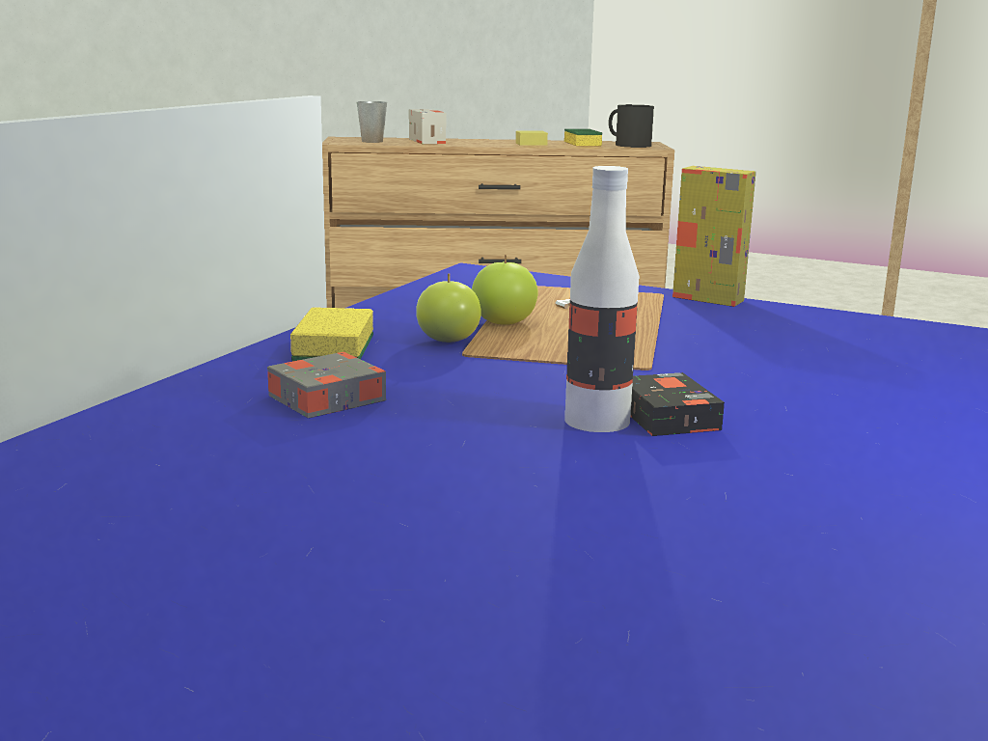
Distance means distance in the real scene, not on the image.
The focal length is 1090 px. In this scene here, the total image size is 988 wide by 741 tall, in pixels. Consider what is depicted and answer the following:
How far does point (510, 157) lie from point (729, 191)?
134.1 centimetres

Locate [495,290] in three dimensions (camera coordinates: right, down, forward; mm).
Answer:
(2, -93, 1263)

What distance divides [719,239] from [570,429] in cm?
53.3

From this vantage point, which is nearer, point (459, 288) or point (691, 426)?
point (691, 426)

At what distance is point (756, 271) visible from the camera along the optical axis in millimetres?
5308

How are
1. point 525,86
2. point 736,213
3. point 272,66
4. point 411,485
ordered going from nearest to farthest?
1. point 411,485
2. point 736,213
3. point 272,66
4. point 525,86

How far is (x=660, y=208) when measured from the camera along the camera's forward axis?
107.21 inches

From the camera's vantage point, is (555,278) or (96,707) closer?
(96,707)

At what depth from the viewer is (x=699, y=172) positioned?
139.9cm

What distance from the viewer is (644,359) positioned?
118.0 cm

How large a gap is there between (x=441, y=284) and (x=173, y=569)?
565 millimetres

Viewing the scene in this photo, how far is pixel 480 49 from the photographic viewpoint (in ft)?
19.418

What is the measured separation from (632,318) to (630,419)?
105 millimetres

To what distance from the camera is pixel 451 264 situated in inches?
104.11

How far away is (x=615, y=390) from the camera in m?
0.963

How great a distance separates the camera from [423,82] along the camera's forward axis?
5656mm

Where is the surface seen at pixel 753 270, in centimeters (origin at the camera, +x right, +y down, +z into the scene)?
(127.2, -49.0, 532.7)

